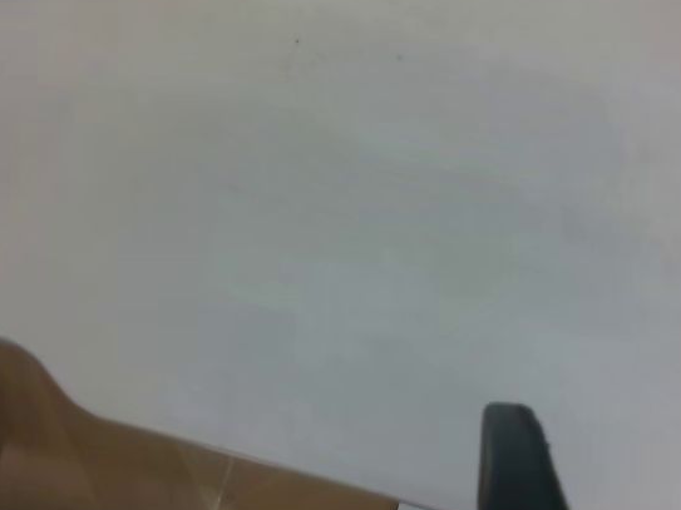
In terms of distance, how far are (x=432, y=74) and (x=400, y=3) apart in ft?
0.181

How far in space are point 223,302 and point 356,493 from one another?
0.124 metres

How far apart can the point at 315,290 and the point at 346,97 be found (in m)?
0.125

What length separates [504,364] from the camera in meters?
0.415

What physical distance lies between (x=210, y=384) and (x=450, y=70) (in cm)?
24.1

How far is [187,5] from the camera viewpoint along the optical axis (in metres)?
0.487

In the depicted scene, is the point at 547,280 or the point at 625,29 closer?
the point at 547,280

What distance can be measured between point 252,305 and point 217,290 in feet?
0.070

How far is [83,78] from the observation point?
0.466 metres

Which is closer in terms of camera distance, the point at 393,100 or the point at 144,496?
the point at 144,496

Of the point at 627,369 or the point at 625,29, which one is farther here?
the point at 625,29

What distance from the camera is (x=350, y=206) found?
44.4 centimetres

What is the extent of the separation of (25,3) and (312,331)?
275 millimetres

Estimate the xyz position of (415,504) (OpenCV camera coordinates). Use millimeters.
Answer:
(39, 128, 390)

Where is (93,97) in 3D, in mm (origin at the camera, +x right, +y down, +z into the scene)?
(-147, -94, 462)

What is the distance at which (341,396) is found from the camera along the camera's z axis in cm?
40.6

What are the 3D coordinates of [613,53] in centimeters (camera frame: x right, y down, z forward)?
(17.3, -12.8, 48.6)

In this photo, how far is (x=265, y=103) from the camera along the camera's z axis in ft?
1.526

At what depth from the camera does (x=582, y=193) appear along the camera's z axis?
45.2cm

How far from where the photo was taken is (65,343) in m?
0.410

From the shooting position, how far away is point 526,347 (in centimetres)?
41.9
